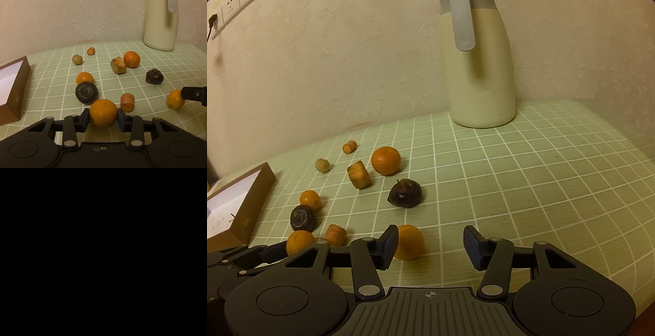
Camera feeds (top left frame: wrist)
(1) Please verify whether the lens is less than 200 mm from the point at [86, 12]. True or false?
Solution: False.
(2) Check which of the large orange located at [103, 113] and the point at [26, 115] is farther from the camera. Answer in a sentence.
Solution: The more distant is the point at [26, 115].
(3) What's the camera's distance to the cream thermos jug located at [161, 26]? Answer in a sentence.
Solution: I'd say 303 mm.
